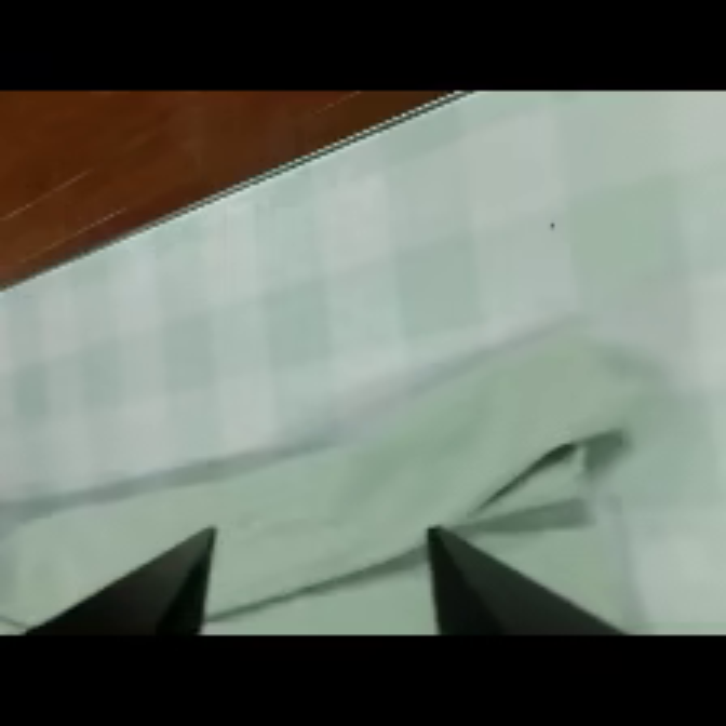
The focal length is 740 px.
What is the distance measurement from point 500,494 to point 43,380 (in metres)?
0.323

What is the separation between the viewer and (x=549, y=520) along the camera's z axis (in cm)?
29.5

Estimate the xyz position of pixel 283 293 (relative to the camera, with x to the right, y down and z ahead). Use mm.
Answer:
(-16, -56, 374)

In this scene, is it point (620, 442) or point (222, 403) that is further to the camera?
point (222, 403)

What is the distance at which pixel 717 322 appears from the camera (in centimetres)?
26.0

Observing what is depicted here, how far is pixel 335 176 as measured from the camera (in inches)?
14.21

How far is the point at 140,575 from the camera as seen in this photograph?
0.160 metres

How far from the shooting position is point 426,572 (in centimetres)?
32.3

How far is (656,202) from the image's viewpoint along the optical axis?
273mm

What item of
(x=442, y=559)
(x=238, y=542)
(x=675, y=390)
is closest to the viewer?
(x=442, y=559)

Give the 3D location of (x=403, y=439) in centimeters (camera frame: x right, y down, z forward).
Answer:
(4.0, 1.6, 33.4)

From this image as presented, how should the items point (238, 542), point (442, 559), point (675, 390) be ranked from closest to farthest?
1. point (442, 559)
2. point (675, 390)
3. point (238, 542)

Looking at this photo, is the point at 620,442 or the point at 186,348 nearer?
the point at 620,442

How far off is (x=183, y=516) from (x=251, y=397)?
0.271ft

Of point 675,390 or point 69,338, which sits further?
point 69,338

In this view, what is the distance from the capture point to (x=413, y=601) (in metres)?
0.324

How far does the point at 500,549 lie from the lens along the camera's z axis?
1.004 feet

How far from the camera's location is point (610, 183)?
283mm

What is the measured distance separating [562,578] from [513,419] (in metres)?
0.065

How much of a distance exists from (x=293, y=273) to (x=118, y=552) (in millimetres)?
202

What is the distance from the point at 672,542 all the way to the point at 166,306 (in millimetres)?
286

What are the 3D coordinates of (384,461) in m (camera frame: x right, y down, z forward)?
(0.031, 0.027, 0.339)

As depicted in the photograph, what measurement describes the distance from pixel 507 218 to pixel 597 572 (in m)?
0.145
